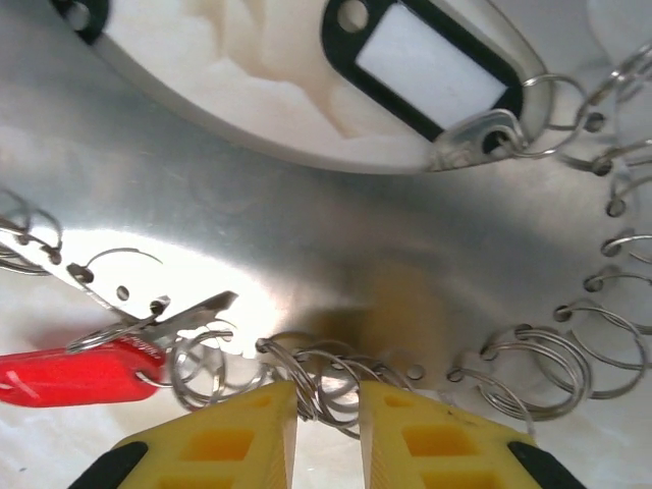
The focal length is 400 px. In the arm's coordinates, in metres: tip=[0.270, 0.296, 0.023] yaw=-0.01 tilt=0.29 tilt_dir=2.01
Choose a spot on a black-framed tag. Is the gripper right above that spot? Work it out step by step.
Black-framed tag: at (428, 61)
Going straight down, the gripper lands at: (334, 372)
Offset right in the image ≈ 0.021 m
Offset up in the image ≈ 0.075 m
Image right, in the arm's axes = (cos(yaw), sin(yaw)) = (cos(-0.01), sin(-0.01)) = (1.000, -0.010)
Image up, in the arm's axes = (-sin(yaw), cos(yaw)) = (0.010, 1.000)
Move = offset right × image right + offset up × image up = 0.021 × (1.000, -0.010) + 0.075 × (0.010, 1.000) = (0.022, 0.075) m
Goal = tip + move = (0.270, 0.296) + (0.022, 0.075) = (0.292, 0.371) m
Length of the move = √(0.022² + 0.075²) = 0.078 m
Lined up (within 0.02 m)? 0.078 ≥ 0.02, so no
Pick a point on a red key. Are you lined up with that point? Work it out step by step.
Red key: at (71, 372)
Going straight down, the gripper lands at: (334, 372)
Offset right in the image ≈ -0.070 m
Offset up in the image ≈ -0.001 m
Image right, in the arm's axes = (cos(yaw), sin(yaw)) = (cos(-0.01), sin(-0.01)) = (1.000, -0.010)
Image up, in the arm's axes = (-sin(yaw), cos(yaw)) = (0.010, 1.000)
Move = offset right × image right + offset up × image up = -0.070 × (1.000, -0.010) + (-0.001) × (0.010, 1.000) = (-0.070, 0.000) m
Goal = tip + move = (0.270, 0.296) + (-0.070, 0.000) = (0.200, 0.296) m
Length of the move = √((-0.070)² + 0.000²) = 0.070 m
Lined up (within 0.02 m)? 0.070 ≥ 0.02, so no
